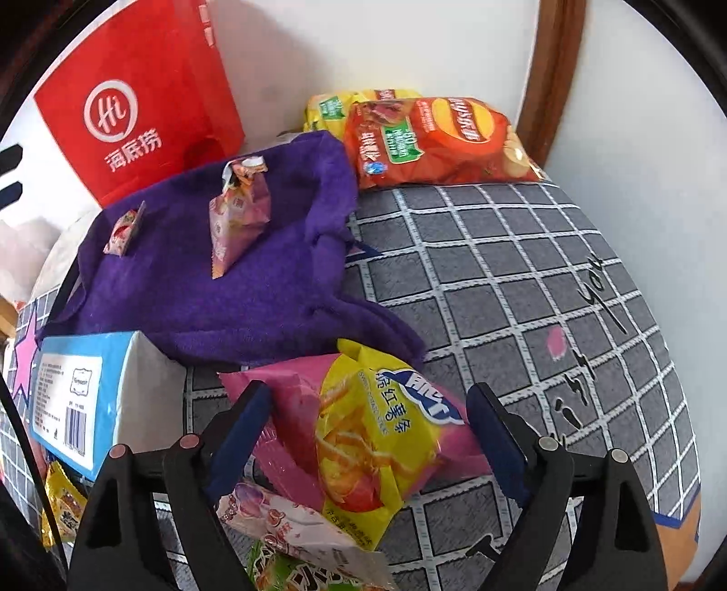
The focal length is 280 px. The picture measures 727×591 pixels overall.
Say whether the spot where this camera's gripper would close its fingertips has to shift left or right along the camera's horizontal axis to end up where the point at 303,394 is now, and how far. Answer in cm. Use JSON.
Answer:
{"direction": "left", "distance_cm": 2.6}

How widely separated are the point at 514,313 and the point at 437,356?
0.207ft

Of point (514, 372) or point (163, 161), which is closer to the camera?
point (514, 372)

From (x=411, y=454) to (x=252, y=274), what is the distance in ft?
0.533

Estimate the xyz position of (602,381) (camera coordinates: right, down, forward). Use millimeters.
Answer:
(157, 49, 136)

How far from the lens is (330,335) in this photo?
0.430 feet

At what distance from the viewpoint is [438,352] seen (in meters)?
0.155

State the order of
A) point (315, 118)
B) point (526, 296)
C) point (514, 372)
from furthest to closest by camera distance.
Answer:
1. point (315, 118)
2. point (526, 296)
3. point (514, 372)

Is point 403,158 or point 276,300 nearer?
point 276,300

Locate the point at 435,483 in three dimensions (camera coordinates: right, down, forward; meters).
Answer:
(0.033, 0.087, 0.119)

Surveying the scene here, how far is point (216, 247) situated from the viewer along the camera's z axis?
0.184 meters

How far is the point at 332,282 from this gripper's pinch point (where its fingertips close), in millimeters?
57

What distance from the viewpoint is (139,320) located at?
0.172m

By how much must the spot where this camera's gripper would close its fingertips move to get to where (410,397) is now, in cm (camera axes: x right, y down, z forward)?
(1.3, -0.6, -3.6)

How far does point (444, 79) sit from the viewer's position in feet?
1.007

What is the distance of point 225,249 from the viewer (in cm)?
18.3

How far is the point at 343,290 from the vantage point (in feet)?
0.597

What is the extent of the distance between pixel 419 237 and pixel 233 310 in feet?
0.470

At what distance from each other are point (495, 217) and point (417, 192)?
0.073 metres

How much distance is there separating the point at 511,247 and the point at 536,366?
0.100 metres

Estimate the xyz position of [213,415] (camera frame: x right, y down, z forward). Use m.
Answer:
(-0.094, 0.064, 0.142)

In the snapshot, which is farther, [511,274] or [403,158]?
[403,158]

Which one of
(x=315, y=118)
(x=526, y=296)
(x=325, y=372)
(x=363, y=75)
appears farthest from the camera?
(x=363, y=75)

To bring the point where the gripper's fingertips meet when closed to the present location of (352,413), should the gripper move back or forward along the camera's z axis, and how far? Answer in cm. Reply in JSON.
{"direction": "back", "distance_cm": 3.4}

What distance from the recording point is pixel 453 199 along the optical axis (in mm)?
228

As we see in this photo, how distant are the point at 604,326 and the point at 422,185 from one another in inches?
7.80

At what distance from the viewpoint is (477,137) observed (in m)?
0.216
